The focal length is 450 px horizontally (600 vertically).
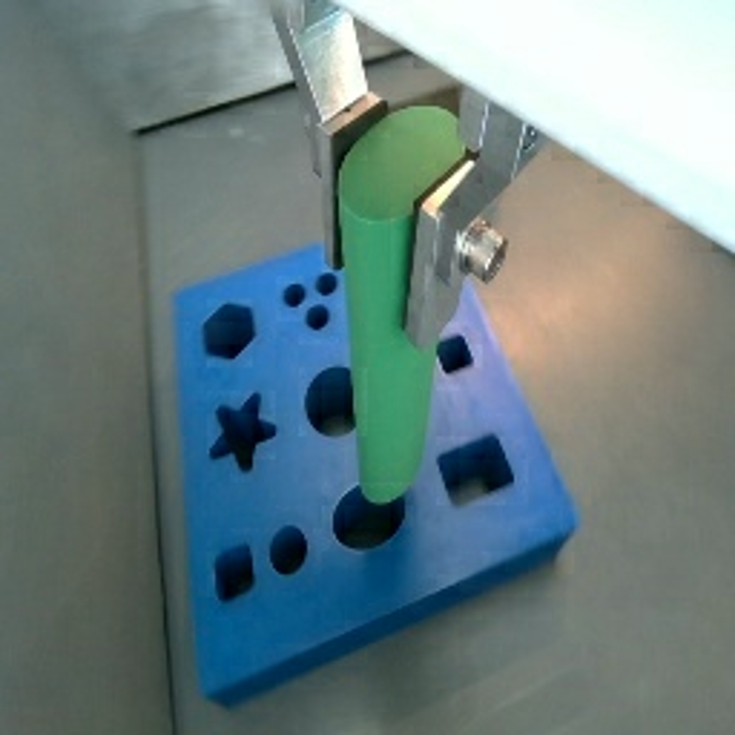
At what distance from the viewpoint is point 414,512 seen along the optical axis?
27.5 cm

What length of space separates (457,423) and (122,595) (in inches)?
9.11

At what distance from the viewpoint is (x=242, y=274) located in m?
0.368

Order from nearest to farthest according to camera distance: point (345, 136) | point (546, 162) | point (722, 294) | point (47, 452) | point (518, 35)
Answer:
point (518, 35)
point (345, 136)
point (47, 452)
point (722, 294)
point (546, 162)

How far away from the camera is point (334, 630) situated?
248 mm

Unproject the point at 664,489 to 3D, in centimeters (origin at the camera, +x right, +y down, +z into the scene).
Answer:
(22.3, 6.5, 32.4)

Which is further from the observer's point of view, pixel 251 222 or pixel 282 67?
pixel 282 67

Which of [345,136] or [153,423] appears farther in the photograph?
[153,423]

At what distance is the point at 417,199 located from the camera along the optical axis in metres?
0.126

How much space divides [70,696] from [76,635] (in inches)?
0.94

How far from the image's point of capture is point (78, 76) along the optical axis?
19.96 inches

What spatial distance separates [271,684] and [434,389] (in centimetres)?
17.5

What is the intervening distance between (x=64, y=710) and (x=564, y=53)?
0.996 feet

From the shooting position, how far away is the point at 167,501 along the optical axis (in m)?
0.339

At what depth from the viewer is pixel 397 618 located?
0.267 meters

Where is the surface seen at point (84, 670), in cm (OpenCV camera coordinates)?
(-15.4, 12.6, 25.0)

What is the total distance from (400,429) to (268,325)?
0.574 ft

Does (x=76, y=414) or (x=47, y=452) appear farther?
(x=76, y=414)

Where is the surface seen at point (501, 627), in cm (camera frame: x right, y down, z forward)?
(9.2, 12.5, 29.0)

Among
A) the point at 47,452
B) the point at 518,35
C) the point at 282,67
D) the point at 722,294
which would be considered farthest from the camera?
the point at 282,67

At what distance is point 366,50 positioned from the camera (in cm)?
57.4

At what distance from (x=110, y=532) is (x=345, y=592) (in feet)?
0.534

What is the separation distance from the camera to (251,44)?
0.544m
